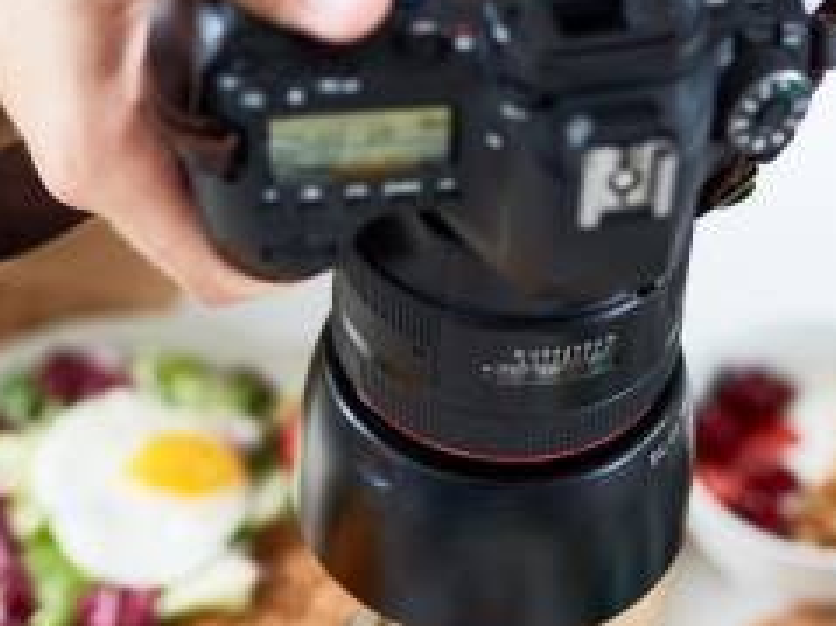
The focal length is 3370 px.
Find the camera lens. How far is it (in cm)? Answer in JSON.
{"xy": [491, 442], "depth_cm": 79.8}
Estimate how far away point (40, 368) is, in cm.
112.8
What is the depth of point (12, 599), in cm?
105.2
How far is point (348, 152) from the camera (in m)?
0.74
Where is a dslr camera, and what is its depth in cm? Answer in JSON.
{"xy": [512, 215], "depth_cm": 73.9}
